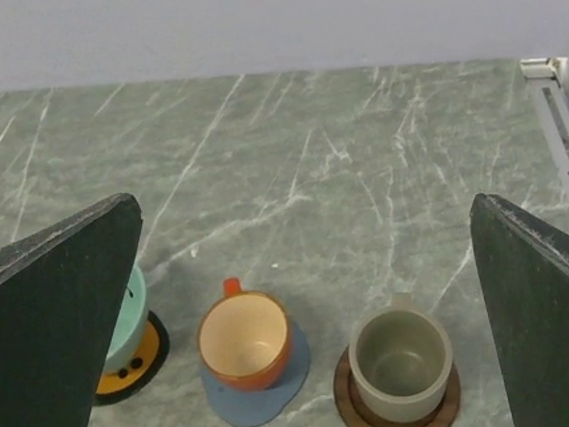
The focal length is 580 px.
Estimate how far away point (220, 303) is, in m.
0.416
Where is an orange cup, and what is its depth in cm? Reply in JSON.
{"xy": [243, 326], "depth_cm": 40.2}
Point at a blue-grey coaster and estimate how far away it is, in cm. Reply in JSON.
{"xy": [243, 409], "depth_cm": 41.4}
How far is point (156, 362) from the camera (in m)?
0.447
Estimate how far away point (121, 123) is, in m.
0.658
